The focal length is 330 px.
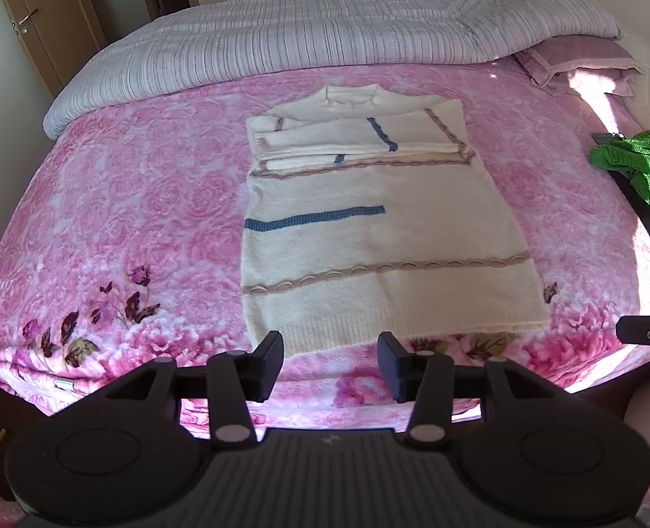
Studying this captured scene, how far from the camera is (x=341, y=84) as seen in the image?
0.767m

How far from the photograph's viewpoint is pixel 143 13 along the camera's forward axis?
2.307 m

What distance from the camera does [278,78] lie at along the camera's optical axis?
0.799 m

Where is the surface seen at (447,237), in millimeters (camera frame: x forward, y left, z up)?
(503, -195, 41)

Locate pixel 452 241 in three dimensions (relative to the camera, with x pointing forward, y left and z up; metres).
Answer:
(0.499, -0.202, 0.035)

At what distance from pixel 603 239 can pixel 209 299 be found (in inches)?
28.55

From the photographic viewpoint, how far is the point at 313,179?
58.1 centimetres

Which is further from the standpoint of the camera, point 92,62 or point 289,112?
point 92,62

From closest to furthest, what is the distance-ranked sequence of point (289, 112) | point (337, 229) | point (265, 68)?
point (337, 229), point (289, 112), point (265, 68)

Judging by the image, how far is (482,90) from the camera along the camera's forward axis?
745mm

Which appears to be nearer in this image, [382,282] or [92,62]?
[382,282]

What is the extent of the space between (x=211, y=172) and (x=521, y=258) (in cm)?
60.0

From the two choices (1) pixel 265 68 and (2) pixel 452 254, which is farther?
(1) pixel 265 68

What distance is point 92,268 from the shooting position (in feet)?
1.686

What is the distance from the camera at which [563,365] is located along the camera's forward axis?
388 millimetres

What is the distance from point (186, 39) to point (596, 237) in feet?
3.943

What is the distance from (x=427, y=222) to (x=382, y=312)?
0.586ft

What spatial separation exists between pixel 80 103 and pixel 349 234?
1.011 metres

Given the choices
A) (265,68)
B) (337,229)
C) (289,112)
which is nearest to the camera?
(337,229)

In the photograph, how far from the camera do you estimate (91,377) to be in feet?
1.341

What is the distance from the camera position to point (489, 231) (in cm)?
50.4

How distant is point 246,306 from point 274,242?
0.378ft

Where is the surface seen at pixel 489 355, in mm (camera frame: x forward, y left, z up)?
(405, -225, -127)
